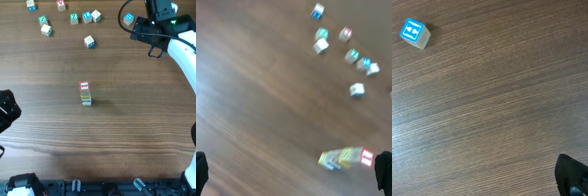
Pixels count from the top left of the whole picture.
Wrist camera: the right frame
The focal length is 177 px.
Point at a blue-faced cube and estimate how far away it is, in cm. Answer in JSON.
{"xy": [414, 33], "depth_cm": 26.0}
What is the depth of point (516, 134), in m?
0.257
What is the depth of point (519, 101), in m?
0.261
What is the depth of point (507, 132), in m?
0.258
